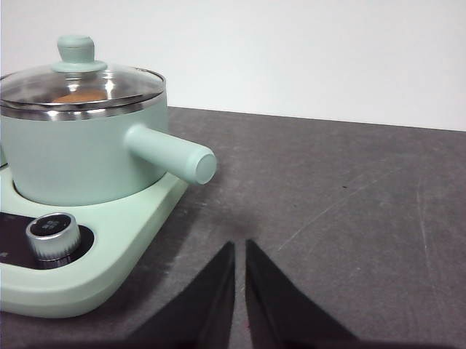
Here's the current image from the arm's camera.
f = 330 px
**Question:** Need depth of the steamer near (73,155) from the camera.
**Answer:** 27.1 centimetres.

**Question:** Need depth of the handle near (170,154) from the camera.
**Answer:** 25.4 centimetres.

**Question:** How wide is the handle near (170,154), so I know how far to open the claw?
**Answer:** 2.8 centimetres.

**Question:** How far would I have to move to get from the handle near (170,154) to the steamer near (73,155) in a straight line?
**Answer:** 8.5 centimetres.

